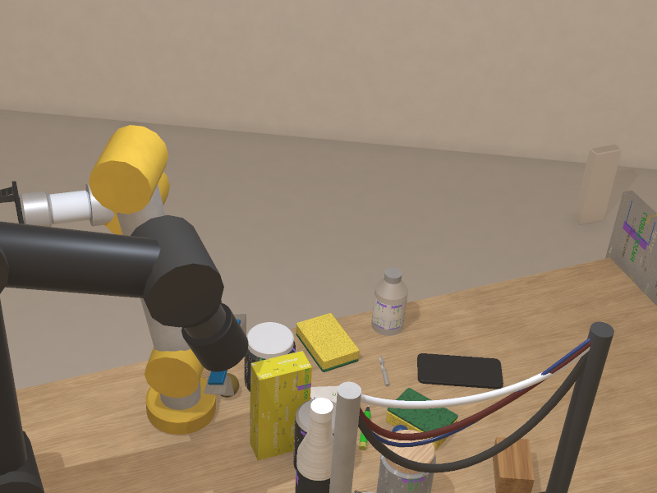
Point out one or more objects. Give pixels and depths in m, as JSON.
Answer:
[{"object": "sponge", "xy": [327, 342], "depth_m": 1.786}, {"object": "bottle", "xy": [389, 303], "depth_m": 1.804}, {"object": "jar", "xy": [402, 476], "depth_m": 1.479}]

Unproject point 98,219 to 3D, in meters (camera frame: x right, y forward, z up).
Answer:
(-0.343, 1.545, 0.040)

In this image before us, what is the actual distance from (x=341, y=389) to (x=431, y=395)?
1.772ft

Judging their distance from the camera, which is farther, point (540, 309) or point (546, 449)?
point (540, 309)

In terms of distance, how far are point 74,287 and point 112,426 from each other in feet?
1.671

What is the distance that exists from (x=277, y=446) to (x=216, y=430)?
0.112 meters

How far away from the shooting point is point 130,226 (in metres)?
1.425

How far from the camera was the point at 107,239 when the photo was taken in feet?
3.987

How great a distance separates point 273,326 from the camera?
1.698m

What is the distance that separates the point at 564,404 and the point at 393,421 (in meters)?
0.298

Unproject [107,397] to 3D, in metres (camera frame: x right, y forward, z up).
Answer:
(-0.362, 1.694, -0.246)

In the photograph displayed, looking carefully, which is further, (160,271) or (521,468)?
(521,468)

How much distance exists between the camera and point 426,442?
1319 millimetres

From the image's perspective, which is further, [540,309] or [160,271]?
[540,309]

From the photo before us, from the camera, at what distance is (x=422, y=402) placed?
1.273 meters

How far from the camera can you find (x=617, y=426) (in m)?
1.700

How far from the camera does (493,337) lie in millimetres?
1860

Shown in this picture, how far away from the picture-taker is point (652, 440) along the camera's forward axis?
1679mm
